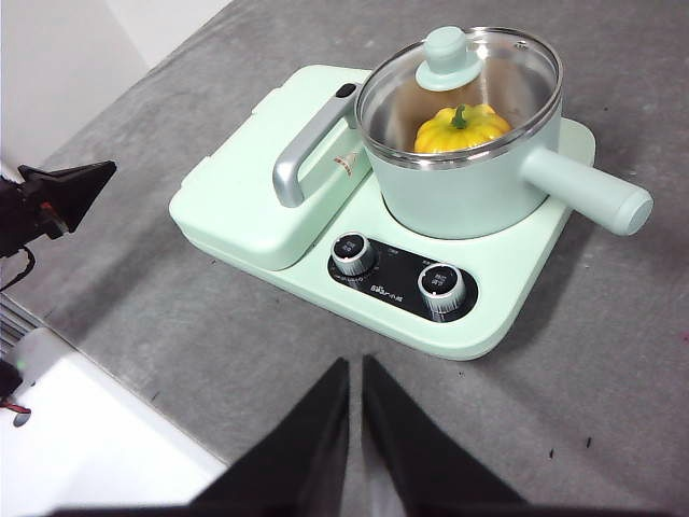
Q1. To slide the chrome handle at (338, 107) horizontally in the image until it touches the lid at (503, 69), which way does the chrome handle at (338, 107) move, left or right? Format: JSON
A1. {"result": "right"}

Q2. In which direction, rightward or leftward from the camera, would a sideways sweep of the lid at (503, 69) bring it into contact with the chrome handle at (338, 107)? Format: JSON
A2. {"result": "leftward"}

